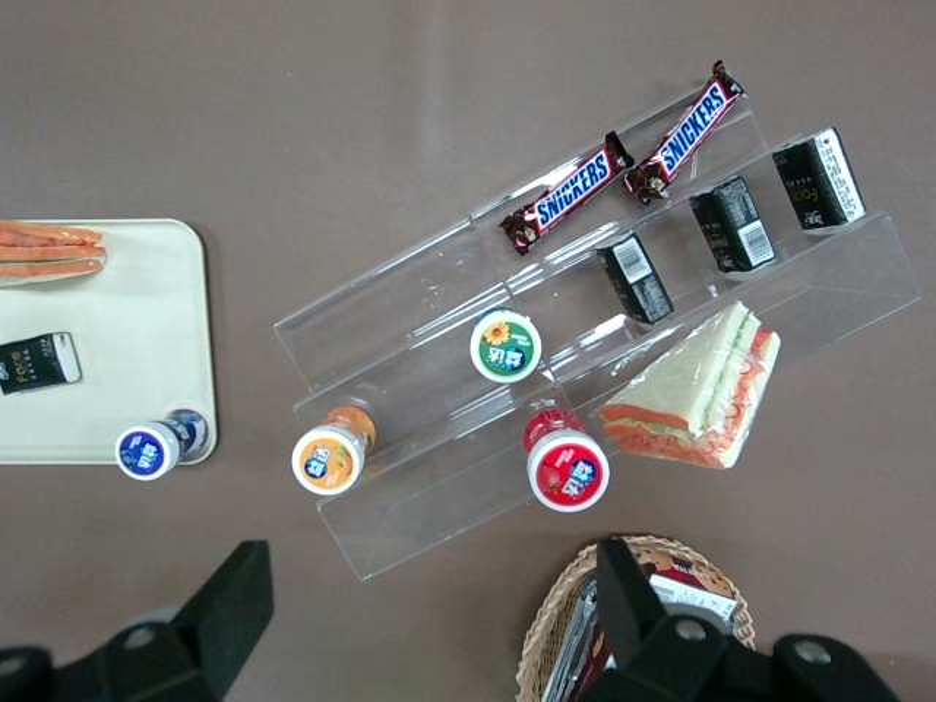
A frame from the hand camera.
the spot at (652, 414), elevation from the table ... 22 cm.
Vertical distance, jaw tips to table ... 46 cm.
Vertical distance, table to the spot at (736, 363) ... 20 cm.
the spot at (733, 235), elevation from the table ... 14 cm.
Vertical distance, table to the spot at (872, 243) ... 14 cm.
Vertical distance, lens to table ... 60 cm.
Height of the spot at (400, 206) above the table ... 0 cm.
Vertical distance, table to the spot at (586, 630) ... 7 cm.
